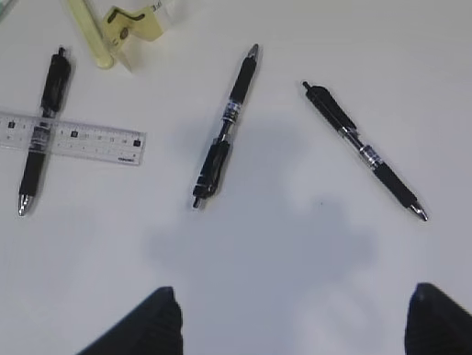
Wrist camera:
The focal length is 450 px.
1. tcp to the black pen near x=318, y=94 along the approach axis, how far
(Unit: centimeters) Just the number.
26.6
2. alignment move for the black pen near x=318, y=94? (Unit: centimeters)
right by 2.8; up by 0.3
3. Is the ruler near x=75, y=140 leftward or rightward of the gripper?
left
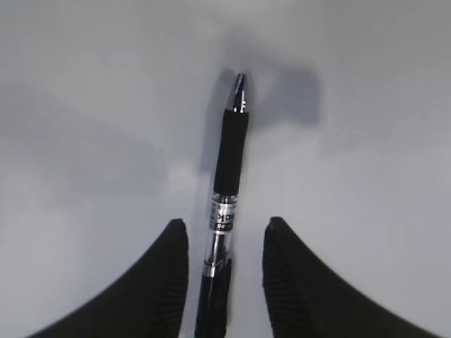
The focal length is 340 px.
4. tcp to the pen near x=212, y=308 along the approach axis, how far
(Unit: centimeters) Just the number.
2.5
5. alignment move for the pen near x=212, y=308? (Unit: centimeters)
left by 0.5; down by 6.6
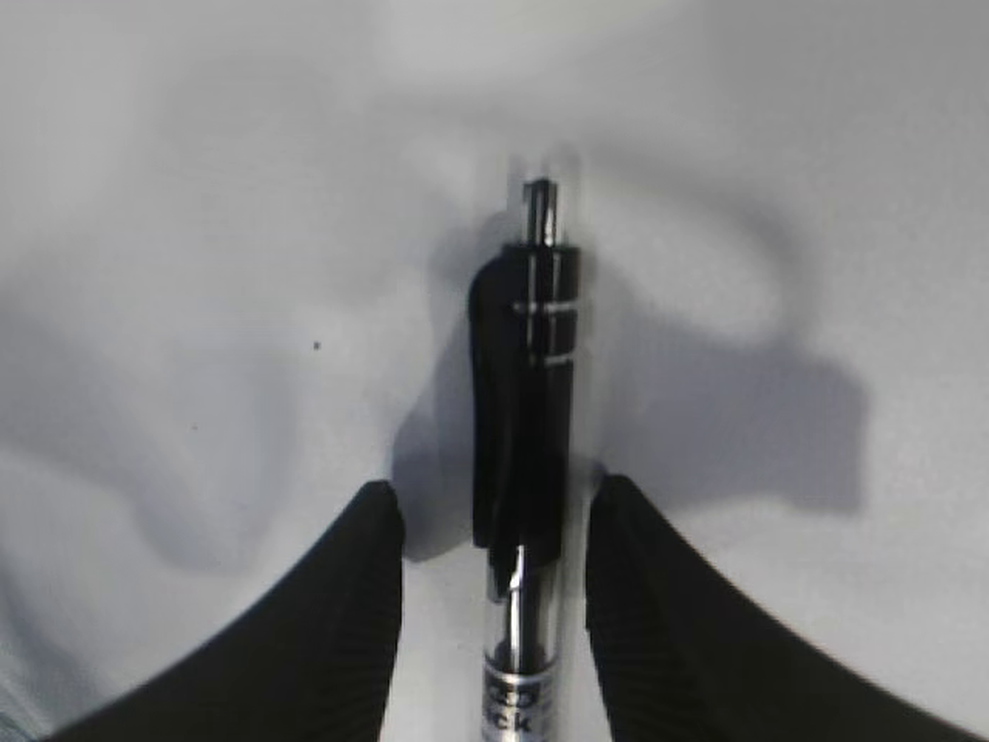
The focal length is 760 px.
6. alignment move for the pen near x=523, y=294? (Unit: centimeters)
right by 0.5; up by 3.5
